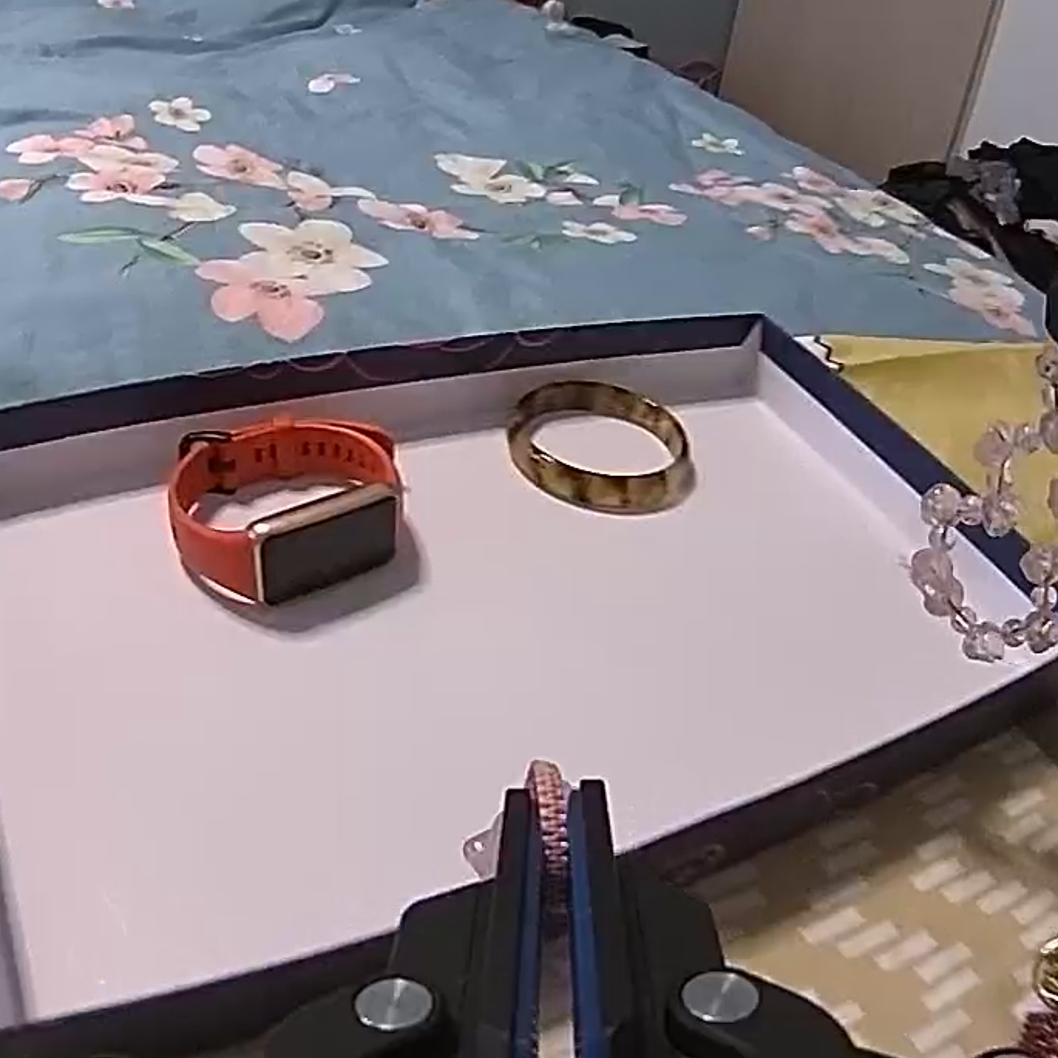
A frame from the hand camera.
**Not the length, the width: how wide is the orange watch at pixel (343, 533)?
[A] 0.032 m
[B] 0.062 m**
[B] 0.062 m

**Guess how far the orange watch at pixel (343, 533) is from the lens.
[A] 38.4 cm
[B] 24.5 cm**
[B] 24.5 cm

